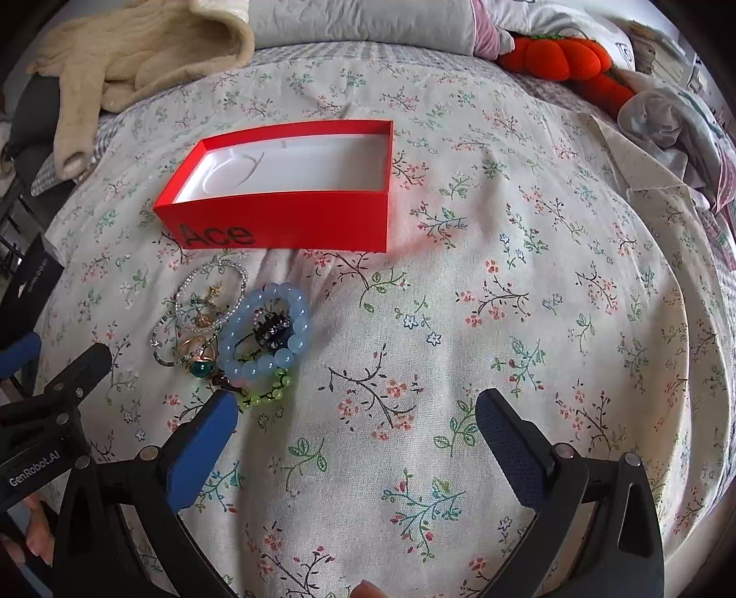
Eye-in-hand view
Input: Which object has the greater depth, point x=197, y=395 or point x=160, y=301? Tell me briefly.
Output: Probably point x=160, y=301.
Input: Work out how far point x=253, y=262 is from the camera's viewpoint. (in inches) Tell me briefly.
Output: Maybe 8.1 inches.
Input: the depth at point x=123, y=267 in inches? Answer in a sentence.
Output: Its depth is about 7.9 inches.
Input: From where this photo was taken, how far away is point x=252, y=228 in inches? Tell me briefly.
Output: Roughly 7.4 inches.
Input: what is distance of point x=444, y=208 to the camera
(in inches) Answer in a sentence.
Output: The depth is 8.6 inches.
